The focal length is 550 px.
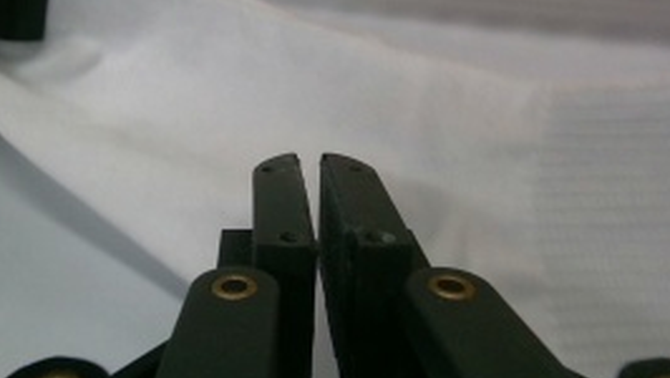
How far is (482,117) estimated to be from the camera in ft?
0.39

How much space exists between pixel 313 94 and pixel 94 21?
0.276 feet

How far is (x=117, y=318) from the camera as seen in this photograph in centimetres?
13.2

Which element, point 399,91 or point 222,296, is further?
point 399,91

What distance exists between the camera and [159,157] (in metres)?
0.15

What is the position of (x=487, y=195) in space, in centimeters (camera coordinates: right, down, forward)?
(2.9, 0.1, 11.0)

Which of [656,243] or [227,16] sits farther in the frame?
[227,16]

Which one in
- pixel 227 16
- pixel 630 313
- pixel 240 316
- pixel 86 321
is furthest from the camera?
pixel 227 16

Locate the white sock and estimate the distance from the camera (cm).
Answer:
(389, 107), 12.9 cm

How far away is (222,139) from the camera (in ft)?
0.49

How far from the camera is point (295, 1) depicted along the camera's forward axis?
18.5 cm

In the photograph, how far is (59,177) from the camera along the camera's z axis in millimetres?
149

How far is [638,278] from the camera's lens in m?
0.12

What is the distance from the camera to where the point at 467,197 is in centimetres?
11.0

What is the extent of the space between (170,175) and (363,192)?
71mm

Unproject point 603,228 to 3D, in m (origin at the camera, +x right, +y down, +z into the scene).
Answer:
(0.055, 0.008, 0.122)

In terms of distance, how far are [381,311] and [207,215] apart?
0.208 ft

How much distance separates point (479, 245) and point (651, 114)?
6.2 cm
